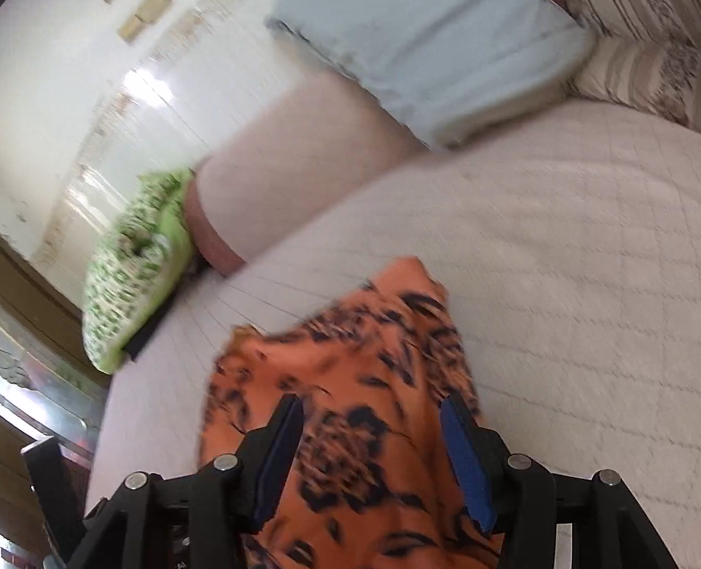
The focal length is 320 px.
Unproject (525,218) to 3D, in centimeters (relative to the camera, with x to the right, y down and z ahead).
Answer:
(16.2, -6.5, 26.4)

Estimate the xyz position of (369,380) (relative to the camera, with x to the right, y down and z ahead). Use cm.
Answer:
(1.2, 5.9, 19.1)

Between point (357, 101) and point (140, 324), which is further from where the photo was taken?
point (140, 324)

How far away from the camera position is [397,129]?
19.15 inches

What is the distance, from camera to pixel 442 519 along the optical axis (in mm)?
125

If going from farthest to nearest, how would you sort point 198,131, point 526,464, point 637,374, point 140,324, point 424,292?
1. point 198,131
2. point 140,324
3. point 424,292
4. point 637,374
5. point 526,464

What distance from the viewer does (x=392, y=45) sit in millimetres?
345

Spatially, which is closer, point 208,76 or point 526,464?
point 526,464

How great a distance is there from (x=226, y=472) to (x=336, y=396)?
0.435 ft

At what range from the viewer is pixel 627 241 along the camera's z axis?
0.181 m

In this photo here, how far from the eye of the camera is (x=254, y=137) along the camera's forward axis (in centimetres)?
55.8

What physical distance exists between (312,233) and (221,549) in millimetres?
487

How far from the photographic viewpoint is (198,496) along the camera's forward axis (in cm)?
5.8

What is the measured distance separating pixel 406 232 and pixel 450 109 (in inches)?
6.57

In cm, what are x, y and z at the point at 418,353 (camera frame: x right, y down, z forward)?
(4.1, 4.2, 19.0)

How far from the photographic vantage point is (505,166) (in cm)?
33.0

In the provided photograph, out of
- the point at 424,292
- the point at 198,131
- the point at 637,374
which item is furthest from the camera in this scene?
the point at 198,131

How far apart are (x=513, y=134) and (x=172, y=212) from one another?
0.683m

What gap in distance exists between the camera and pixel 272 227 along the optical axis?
595mm

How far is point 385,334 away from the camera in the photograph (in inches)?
8.30

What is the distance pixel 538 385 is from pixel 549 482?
0.436 ft

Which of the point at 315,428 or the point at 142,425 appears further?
the point at 142,425

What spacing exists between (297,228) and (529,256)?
0.441m
